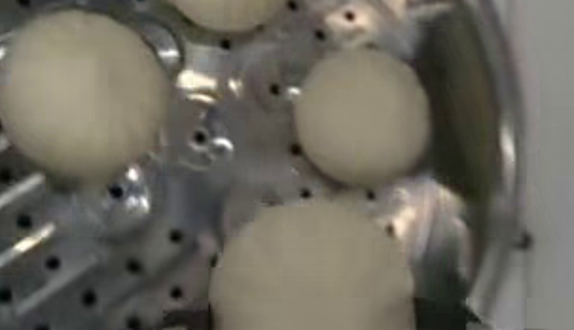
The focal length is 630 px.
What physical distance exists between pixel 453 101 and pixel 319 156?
8.0cm

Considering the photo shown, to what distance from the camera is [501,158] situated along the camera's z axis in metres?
0.309

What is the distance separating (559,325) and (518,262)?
0.214ft

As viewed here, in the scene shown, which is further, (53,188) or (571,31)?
(571,31)

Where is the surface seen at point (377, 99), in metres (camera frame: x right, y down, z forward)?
(0.046, -0.033, 0.319)

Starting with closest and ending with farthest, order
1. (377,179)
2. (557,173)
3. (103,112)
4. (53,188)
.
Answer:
(103,112), (53,188), (377,179), (557,173)

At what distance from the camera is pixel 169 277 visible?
30.9 centimetres

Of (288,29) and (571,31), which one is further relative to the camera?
(571,31)

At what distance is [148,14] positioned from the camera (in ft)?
1.099

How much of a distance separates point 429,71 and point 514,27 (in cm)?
30.4

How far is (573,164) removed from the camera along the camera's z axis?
53.2 cm

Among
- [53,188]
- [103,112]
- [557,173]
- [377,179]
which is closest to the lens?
[103,112]

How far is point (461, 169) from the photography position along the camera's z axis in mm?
332

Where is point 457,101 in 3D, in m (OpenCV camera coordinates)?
(0.092, -0.034, 0.338)

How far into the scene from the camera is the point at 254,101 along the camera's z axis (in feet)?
1.129

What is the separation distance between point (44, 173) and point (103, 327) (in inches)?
3.07

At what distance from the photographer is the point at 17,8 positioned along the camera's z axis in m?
0.313

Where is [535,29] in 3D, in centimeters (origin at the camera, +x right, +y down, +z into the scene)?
(23.4, -12.8, 58.8)

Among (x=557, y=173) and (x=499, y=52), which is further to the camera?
(x=557, y=173)

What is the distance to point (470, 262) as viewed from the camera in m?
0.304

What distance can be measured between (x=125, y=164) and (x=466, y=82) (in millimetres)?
180

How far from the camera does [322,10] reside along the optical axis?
0.368 meters

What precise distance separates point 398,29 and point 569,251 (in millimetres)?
273
